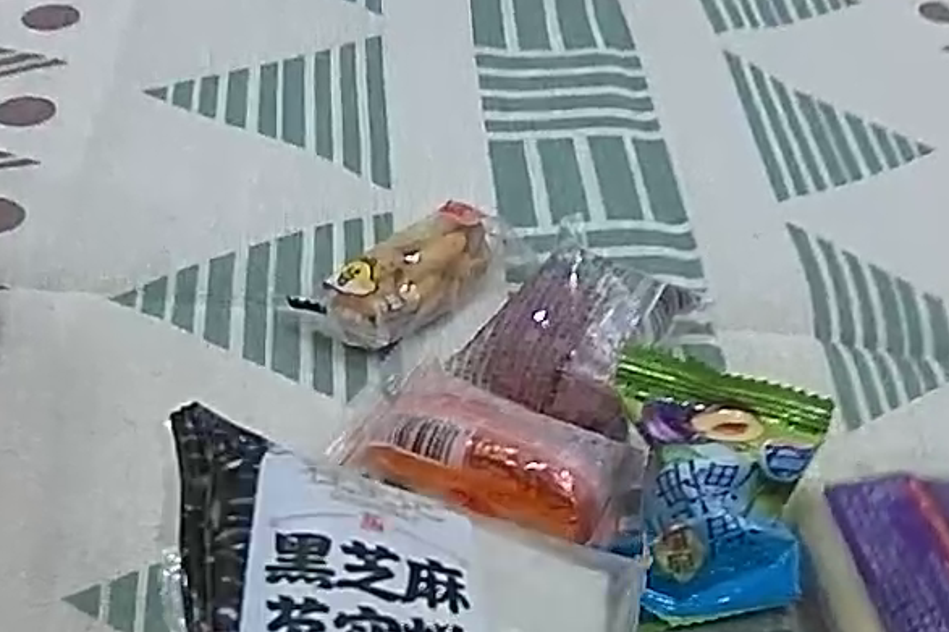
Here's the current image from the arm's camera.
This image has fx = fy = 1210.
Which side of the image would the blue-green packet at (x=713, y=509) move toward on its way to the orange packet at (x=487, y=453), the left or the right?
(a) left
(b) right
(a)

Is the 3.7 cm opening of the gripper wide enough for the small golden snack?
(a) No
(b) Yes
(b)

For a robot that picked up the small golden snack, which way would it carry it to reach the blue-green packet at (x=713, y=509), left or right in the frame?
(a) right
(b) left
(a)

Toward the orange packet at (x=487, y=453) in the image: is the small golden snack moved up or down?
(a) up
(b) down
(b)

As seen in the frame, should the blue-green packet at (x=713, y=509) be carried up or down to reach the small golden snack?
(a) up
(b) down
(a)

